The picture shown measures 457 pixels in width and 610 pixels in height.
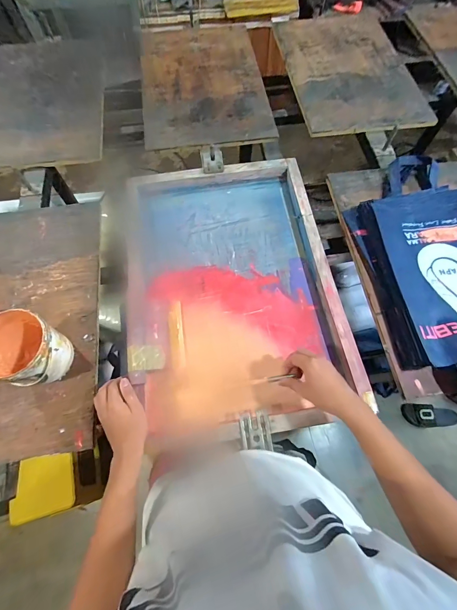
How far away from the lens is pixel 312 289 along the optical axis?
2.217 ft

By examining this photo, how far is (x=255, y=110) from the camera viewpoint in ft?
3.099

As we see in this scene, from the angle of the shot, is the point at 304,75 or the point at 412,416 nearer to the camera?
the point at 304,75

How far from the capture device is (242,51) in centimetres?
108.0

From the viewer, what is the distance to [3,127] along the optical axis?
92.0 centimetres

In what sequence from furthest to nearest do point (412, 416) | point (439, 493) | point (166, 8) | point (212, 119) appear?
point (166, 8)
point (412, 416)
point (212, 119)
point (439, 493)

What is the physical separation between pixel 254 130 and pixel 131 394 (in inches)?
32.39

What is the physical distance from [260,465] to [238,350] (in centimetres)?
26.1

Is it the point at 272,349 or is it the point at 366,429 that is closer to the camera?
the point at 366,429

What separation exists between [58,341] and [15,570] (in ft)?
4.548

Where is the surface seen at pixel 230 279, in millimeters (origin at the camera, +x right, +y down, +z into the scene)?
(4, -61, 700)

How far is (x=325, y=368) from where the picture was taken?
48.8 centimetres

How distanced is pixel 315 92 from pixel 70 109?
79.0 centimetres

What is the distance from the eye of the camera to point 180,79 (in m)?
1.033

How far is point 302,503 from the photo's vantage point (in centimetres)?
34.1

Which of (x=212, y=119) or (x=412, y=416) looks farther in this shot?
(x=412, y=416)

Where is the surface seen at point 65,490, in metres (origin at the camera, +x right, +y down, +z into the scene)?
(-0.603, 0.687, 1.091)

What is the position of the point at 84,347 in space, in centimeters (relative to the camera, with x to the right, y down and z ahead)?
(-31.3, 9.1, 63.9)

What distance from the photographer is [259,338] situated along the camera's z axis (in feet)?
2.092

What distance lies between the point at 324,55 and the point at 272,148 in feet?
1.275

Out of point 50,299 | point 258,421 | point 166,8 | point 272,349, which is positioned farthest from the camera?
point 166,8

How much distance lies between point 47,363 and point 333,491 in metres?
0.511

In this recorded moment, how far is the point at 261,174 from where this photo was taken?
80.3cm
